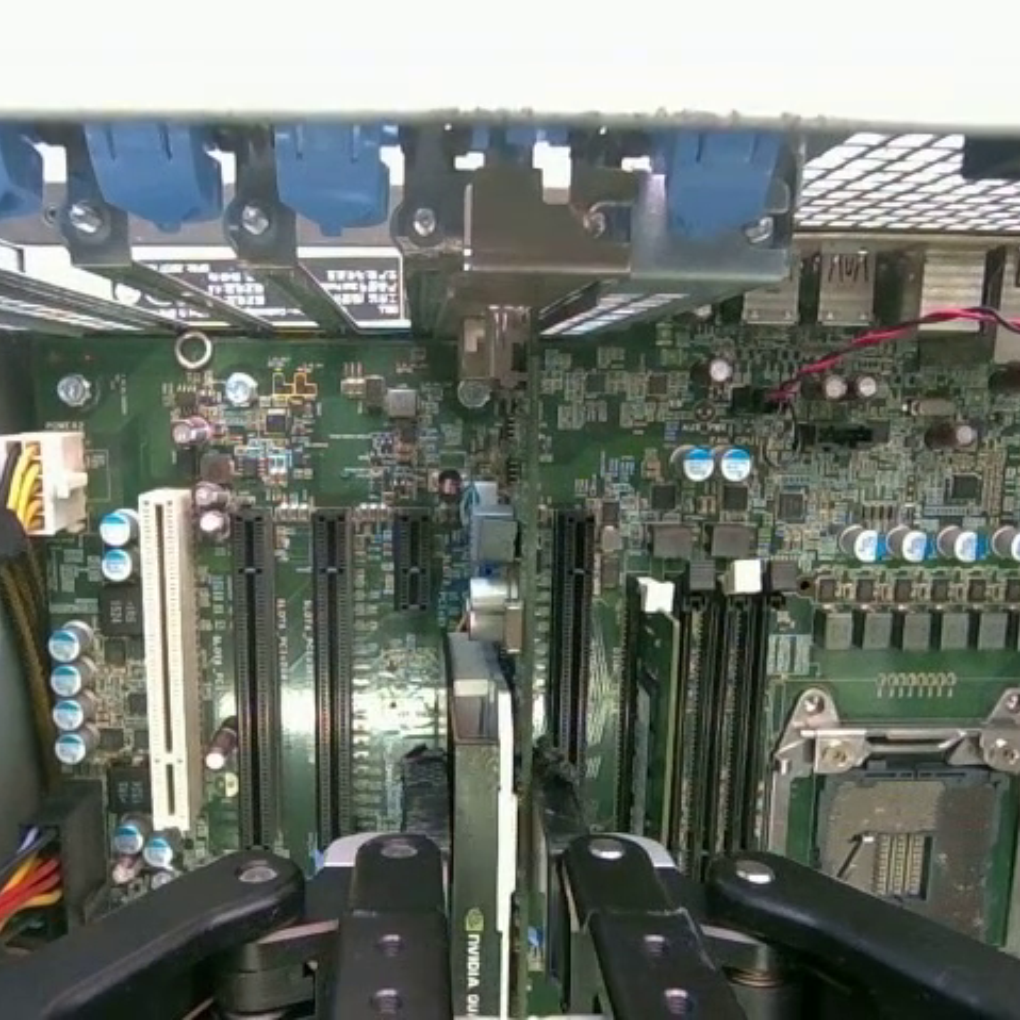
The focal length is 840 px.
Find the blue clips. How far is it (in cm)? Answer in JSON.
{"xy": [335, 169], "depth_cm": 8.9}
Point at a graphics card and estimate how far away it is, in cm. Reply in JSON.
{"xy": [482, 786], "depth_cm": 13.9}
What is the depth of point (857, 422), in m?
0.213
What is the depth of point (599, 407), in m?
0.213
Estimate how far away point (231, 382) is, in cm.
21.0
